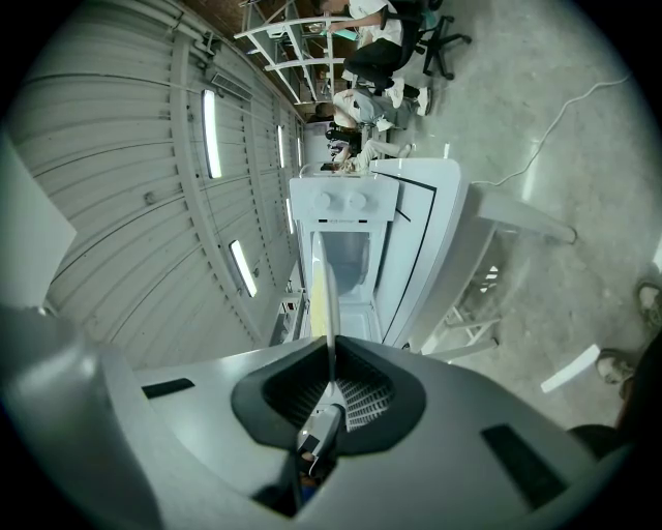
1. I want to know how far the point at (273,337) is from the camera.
3.85 m.
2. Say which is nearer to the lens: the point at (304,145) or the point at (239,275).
The point at (239,275).
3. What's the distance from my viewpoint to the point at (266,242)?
3.96 m.
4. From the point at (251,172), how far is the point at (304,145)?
2.08 m.
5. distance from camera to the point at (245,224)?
3.09 m.
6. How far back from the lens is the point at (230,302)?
2.65 m.
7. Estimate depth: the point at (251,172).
3.00 m.
